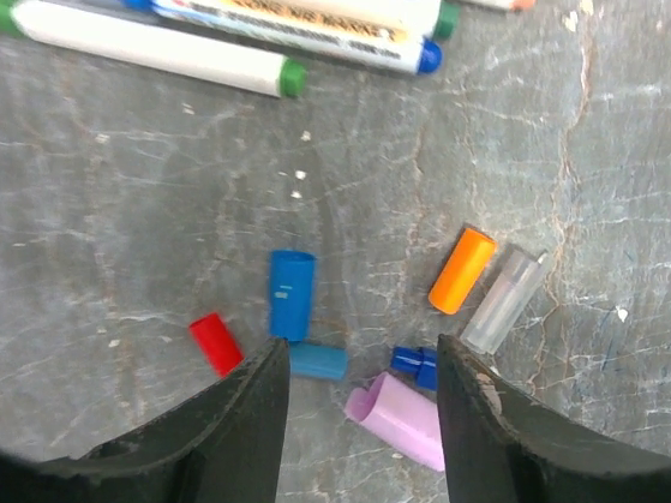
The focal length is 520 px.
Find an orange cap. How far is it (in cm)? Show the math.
Pixel: (474, 247)
Edge pixels: (440, 310), (482, 235)
Span in pixels = sqrt((482 - 440)^2 + (310 - 235)^2) = 86 px
Actual span ≈ 3.1 cm
Depth = focal length * actual span / span in pixels = 520 * 3.1 / 86 = 18.7 cm
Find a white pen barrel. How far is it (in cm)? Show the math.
Pixel: (245, 67)
Edge pixels: (12, 15), (278, 75)
Span in pixels = sqrt((278 - 12)^2 + (75 - 15)^2) = 273 px
Actual span ≈ 8.6 cm
Depth = focal length * actual span / span in pixels = 520 * 8.6 / 273 = 16.4 cm
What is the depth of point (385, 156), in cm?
18.4
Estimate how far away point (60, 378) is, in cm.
21.3
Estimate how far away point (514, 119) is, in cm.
17.9
